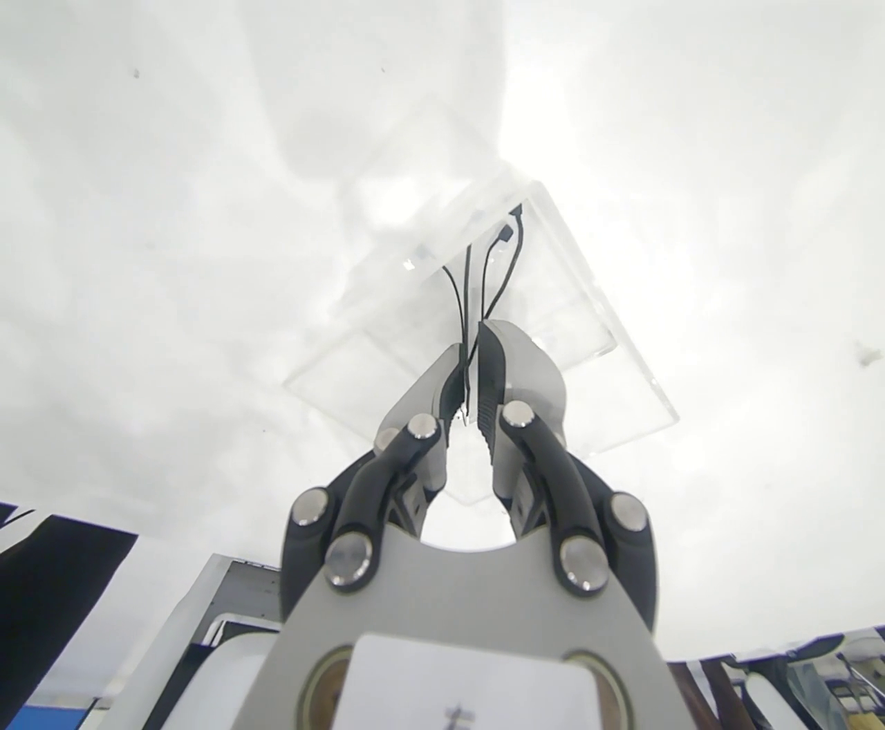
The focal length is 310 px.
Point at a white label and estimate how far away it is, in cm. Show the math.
Pixel: (401, 683)
Endpoints: (345, 681), (594, 681)
Size in pixels = 594 − 345 = 249 px
True size ≈ 3.6 cm
Depth = focal length × true size ÷ size in pixels = 310 × 3.6 ÷ 249 = 4.5 cm
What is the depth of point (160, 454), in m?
0.181
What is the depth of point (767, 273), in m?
0.118
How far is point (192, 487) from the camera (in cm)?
20.1
